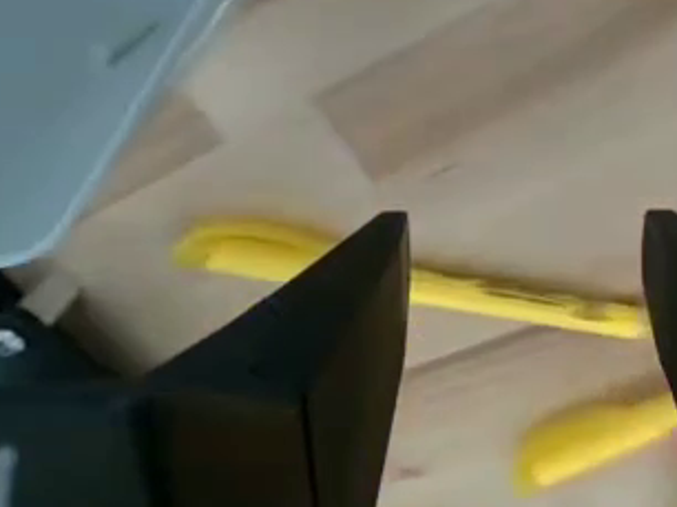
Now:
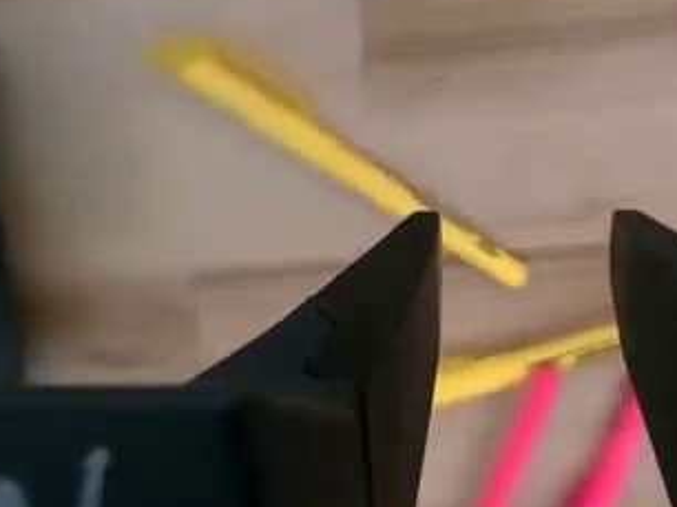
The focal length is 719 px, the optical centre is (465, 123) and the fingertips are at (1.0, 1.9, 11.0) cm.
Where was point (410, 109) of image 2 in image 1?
[435, 204]
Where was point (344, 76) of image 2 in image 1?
[356, 200]
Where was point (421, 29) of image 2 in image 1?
[407, 123]
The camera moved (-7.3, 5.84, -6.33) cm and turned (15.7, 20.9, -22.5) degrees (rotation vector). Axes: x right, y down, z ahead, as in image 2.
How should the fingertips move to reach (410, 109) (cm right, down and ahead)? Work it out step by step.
In image 1: (435, 204)
Lens distortion: small
Corrected for the turn = (435, 204) rotated by (-15.7, -20.9, 22.5) degrees = (70, 352)
Disparity in x = 70 - 410 = -340 px
Pixels from centre = 70 - 465 = -395 px
Depth = (focal length * move right - pixels from centre * move ahead) / disparity = (719 * (-7.3) - (-395) * (-6.33)) / (-340) = (-5248.7 - 2500.35) / (-340) = -7749.05 / (-340) = 22.8 cm
Right of the camera = (x - centre x) * depth / focal length = (410 - 465) * 22.8 / 719 = -1.7 cm
Down from the camera = (y - centre y) * depth / focal length = (109 - 123) * 22.8 / 719 = -0.4 cm
Offset = (right, down, depth) - fingertips = (-1.7, -0.4, 22.8) - (1.0, 1.9, 11.0) = (-2.7, -2.3, 11.8) cm
Between the fingers? no
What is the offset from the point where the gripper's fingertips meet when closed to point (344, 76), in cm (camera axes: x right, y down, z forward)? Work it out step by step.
In image 1: (356, 200)
Lens distortion: small
Corrected for the turn = (356, 200) rotated by (-15.7, -20.9, 22.5) degrees = (-26, 316)
Disparity in x = -26 - 344 = -370 px
Pixels from centre = -26 - 465 = -491 px
Depth = (focal length * move right - pixels from centre * move ahead) / disparity = (719 * (-7.3) - (-491) * (-6.33)) / (-370) = (-5248.7 - 3108.03) / (-370) = -8356.73 / (-370) = 22.6 cm
Right of the camera = (x - centre x) * depth / focal length = (344 - 465) * 22.6 / 719 = -3.8 cm
Down from the camera = (y - centre y) * depth / focal length = (76 - 123) * 22.6 / 719 = -1.5 cm
Offset = (right, down, depth) - fingertips = (-3.8, -1.5, 22.6) - (1.0, 1.9, 11.0) = (-4.8, -3.4, 11.6) cm
Between the fingers? no
